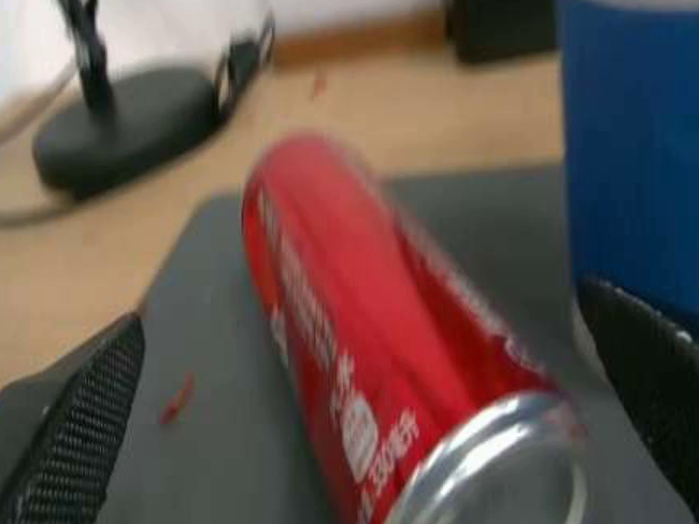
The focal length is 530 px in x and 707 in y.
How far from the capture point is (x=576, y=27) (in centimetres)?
13.3

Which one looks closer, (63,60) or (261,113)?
(261,113)

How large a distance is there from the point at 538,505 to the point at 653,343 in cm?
3.5

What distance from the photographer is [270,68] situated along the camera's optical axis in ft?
1.514

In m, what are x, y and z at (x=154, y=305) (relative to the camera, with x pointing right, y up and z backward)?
(-0.093, -0.015, -0.241)

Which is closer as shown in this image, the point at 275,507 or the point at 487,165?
the point at 275,507

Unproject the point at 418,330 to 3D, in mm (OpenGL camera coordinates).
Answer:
(16, -12, -123)

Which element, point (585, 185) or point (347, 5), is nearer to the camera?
point (585, 185)

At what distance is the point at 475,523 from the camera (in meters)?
0.107

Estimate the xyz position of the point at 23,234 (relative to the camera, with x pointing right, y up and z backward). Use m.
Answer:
(-0.209, 0.013, -0.318)

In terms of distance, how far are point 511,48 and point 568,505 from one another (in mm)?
314

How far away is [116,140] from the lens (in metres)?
0.354

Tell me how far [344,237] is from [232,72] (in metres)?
0.302

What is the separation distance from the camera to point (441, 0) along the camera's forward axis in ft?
1.441

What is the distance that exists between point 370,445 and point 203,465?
8.7 cm

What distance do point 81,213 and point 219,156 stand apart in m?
0.094

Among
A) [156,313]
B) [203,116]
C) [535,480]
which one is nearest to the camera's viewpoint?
[535,480]

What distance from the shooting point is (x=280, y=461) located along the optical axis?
17.3cm

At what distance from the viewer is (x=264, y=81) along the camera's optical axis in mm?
444

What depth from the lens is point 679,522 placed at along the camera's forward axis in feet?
0.462

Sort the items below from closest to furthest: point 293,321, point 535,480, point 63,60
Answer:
point 535,480 < point 293,321 < point 63,60

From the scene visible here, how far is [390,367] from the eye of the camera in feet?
0.390

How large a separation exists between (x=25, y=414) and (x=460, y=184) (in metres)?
0.224
